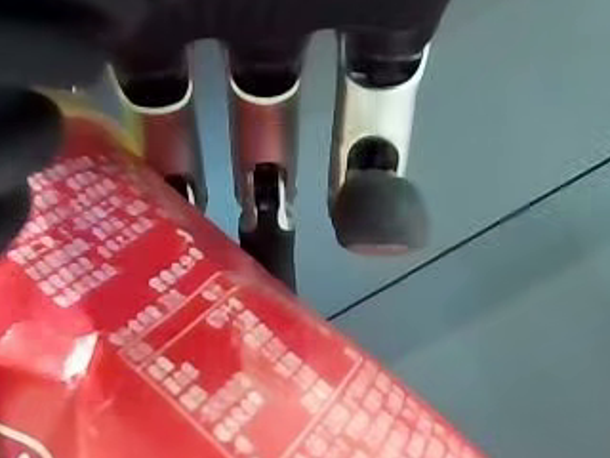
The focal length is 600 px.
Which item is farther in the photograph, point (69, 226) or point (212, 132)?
point (212, 132)

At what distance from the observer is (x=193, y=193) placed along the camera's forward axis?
0.479 ft

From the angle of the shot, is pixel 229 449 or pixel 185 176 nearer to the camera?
pixel 229 449

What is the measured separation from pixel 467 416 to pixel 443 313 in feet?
0.17

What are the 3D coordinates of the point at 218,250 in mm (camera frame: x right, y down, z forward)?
(-16, 4, 112)

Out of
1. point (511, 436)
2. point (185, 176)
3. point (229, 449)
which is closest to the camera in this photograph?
point (229, 449)

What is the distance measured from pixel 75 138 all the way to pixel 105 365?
5.5cm

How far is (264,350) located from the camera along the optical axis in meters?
0.10

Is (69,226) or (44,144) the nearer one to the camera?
(44,144)

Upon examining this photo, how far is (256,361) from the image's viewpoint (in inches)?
3.84

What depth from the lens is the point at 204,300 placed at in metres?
0.10

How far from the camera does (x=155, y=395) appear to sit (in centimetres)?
9.1

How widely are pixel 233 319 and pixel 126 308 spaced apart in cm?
1.8

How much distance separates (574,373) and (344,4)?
0.872 ft

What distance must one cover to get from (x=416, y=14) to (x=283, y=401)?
0.06 meters

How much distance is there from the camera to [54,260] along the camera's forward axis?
4.09 inches

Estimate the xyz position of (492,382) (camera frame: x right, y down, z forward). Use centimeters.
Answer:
(9.3, 7.7, 30.4)

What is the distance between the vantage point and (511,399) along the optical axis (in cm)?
30.0

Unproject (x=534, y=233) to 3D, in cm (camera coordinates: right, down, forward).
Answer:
(11.5, 0.3, 31.6)

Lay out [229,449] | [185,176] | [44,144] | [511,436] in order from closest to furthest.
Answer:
[44,144] < [229,449] < [185,176] < [511,436]

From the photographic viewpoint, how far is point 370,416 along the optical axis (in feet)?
0.32

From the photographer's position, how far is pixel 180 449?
8.7 centimetres
